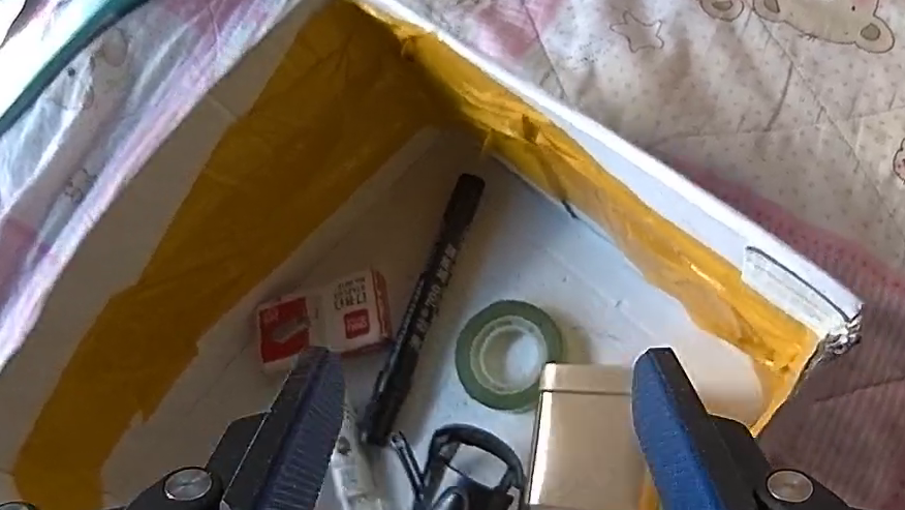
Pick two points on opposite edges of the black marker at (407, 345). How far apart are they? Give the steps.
True size ≈ 13.4 cm
Edges: (369, 443), (475, 175)
Size in the image = √((475 - 369)² + (443 - 175)²) = 288 px
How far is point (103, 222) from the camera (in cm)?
23.1
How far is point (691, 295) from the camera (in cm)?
21.9
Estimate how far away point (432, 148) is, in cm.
32.7
